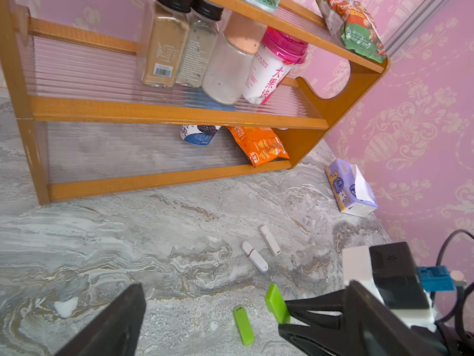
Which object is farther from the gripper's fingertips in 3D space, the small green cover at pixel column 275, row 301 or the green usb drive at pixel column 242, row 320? The green usb drive.
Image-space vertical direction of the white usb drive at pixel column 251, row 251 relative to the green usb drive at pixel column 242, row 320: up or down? Up.
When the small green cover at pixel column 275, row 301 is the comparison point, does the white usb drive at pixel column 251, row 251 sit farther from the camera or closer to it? Farther.
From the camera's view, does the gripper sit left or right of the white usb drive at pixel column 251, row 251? Left.
